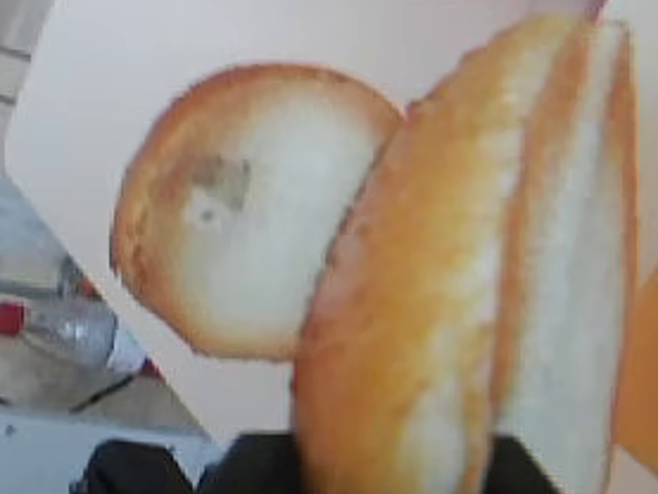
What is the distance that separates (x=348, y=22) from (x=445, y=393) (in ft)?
1.144

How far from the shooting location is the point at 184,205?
32.3 centimetres

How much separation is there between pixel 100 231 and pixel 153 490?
0.507ft

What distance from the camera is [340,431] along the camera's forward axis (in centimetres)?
10.7

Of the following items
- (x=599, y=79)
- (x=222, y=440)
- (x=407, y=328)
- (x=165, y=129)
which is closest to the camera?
(x=407, y=328)

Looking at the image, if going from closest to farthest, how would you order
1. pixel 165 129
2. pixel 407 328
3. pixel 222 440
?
pixel 407 328
pixel 165 129
pixel 222 440

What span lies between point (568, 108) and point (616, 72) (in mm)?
19

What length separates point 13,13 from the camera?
127.75 inches

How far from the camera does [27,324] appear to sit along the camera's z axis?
1.079 metres

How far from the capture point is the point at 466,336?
4.09 inches

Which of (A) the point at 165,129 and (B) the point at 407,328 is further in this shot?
(A) the point at 165,129

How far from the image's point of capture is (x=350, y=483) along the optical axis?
10.6cm

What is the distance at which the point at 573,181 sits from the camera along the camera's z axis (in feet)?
0.445

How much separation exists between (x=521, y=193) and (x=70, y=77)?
0.578 m

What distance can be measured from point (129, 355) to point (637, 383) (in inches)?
36.58

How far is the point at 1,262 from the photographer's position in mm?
1418

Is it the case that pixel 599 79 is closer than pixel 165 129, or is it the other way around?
pixel 599 79

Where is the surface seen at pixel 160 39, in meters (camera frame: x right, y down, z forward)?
(-0.082, -0.101, 0.572)

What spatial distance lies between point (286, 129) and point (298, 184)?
17 millimetres

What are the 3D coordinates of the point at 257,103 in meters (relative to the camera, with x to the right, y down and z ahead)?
(-0.020, -0.040, 0.325)

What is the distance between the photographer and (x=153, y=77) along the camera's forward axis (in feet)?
1.874

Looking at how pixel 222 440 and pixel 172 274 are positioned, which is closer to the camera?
pixel 172 274

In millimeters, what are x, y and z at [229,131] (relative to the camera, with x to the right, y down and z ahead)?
(-28, -32, 323)
